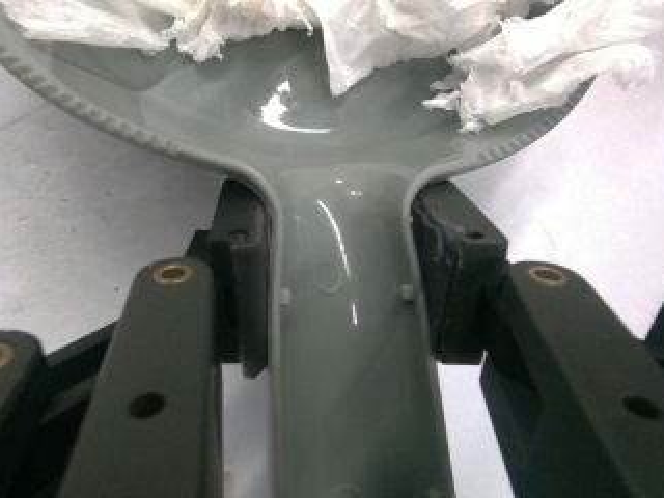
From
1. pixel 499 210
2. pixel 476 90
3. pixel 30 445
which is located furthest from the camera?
pixel 499 210

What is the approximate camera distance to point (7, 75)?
0.136m

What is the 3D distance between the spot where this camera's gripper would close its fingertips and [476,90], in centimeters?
4.9

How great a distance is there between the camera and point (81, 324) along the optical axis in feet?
0.389

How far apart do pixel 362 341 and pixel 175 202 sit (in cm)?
8.4

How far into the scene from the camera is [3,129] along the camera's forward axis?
0.130m

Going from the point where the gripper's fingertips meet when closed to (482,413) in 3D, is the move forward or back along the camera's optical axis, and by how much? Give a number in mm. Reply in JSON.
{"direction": "forward", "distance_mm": 36}

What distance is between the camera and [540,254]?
0.171 metres

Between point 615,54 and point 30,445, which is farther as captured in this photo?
point 615,54

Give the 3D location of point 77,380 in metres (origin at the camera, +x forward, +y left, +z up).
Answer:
(0.067, 0.039, -0.020)

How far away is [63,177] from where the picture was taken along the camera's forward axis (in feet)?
0.428

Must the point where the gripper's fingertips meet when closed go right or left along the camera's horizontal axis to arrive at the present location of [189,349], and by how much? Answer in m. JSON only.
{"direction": "left", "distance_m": 0.017}

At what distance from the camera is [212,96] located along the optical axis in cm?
10.9

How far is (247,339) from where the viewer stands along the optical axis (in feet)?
0.262

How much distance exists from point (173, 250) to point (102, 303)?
2.5 centimetres

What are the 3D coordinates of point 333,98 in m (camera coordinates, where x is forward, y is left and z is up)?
(0.119, 0.000, 0.040)

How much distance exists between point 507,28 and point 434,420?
8.9cm

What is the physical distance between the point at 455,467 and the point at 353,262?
3.31 inches

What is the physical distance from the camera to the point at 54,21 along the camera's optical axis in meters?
0.094

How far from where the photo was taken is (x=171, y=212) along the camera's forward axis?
137 mm

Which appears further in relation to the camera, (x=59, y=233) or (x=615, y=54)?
(x=59, y=233)

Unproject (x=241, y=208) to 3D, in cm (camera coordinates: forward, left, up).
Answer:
(8.8, 1.8, 0.8)

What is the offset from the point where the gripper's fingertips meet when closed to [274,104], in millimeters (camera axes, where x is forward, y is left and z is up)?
(6, 13, 32)

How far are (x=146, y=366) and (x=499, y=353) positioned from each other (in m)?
0.056

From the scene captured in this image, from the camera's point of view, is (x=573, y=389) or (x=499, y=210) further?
(x=499, y=210)

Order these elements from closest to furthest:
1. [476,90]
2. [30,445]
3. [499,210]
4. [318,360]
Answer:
[30,445] → [318,360] → [476,90] → [499,210]

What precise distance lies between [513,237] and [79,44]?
0.490 feet
